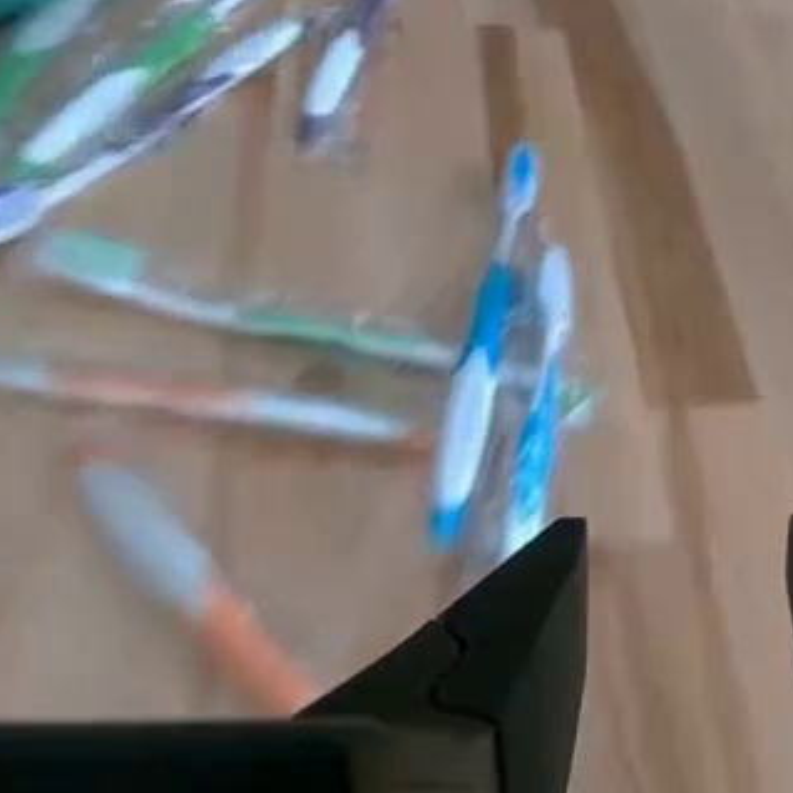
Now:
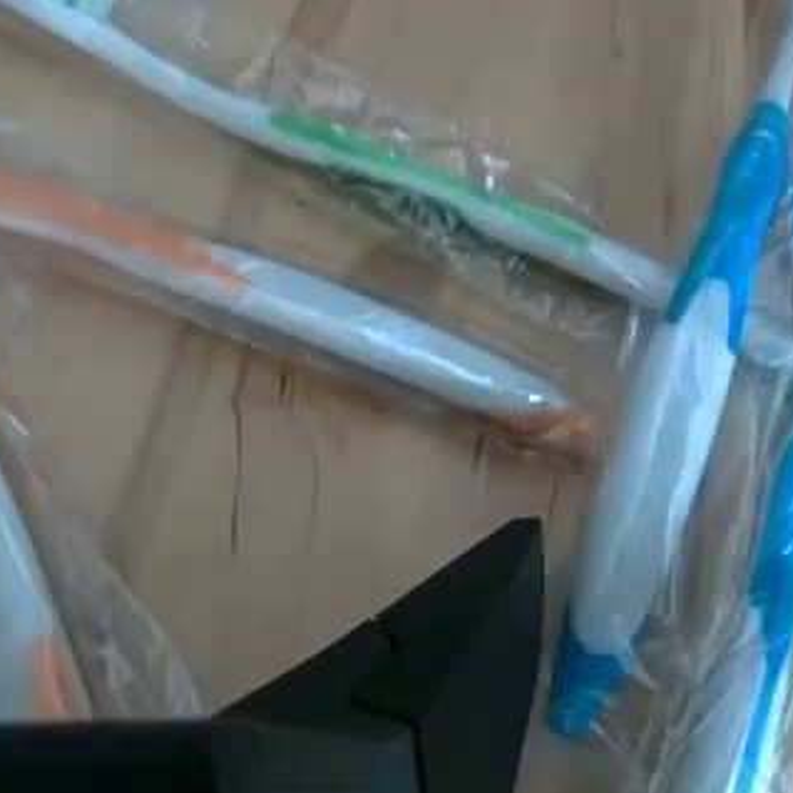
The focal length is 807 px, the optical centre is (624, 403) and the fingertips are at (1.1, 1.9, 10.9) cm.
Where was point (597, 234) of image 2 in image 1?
[419, 338]
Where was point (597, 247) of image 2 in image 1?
[420, 345]
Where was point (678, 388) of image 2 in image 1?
[469, 402]
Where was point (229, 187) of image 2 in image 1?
[221, 356]
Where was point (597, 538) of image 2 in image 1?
[437, 475]
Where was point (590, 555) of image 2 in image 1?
[435, 482]
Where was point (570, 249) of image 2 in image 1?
[405, 350]
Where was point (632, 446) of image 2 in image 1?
[448, 433]
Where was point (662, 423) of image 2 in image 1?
[462, 420]
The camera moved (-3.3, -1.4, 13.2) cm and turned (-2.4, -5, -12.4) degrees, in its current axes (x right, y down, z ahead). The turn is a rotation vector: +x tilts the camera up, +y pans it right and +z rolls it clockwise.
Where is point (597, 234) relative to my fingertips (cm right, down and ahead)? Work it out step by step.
In image 1: (419, 338)
Lens distortion: small
With the camera's turn undone = (419, 338) rotated by (2.4, 5, 12.4) degrees = (513, 271)
Disparity in x = 513 - 597 = -84 px
Pixels from centre = 513 - 624 = -111 px
Depth = (focal length * move right - pixels from centre * move ahead) / disparity = (807 * (-3.3) - (-111) * 13.2) / (-84) = (-2663.1 - (-1465.2)) / (-84) = -1197.9 / (-84) = 14.3 cm
Right of the camera = (x - centre x) * depth / focal length = (597 - 624) * 14.3 / 807 = -0.5 cm
Down from the camera = (y - centre y) * depth / focal length = (234 - 403) * 14.3 / 807 = -3.0 cm
From the fingertips = (right, down, depth) - fingertips = (-0.5, -3.0, 14.3) - (1.1, 1.9, 10.9) = (-1.6, -4.9, 3.4) cm
Would closing now pinch that exact spot? no
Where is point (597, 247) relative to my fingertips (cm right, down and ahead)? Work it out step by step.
In image 1: (420, 345)
Lens distortion: small
With the camera's turn undone = (420, 345) rotated by (2.4, 5, 12.4) degrees = (513, 278)
Disparity in x = 513 - 597 = -84 px
Pixels from centre = 513 - 624 = -111 px
Depth = (focal length * move right - pixels from centre * move ahead) / disparity = (807 * (-3.3) - (-111) * 13.2) / (-84) = (-2663.1 - (-1465.2)) / (-84) = -1197.9 / (-84) = 14.3 cm
Right of the camera = (x - centre x) * depth / focal length = (597 - 624) * 14.3 / 807 = -0.5 cm
Down from the camera = (y - centre y) * depth / focal length = (247 - 403) * 14.3 / 807 = -2.8 cm
From the fingertips = (right, down, depth) - fingertips = (-0.5, -2.8, 14.3) - (1.1, 1.9, 10.9) = (-1.6, -4.7, 3.4) cm
Would closing now pinch that exact spot? no
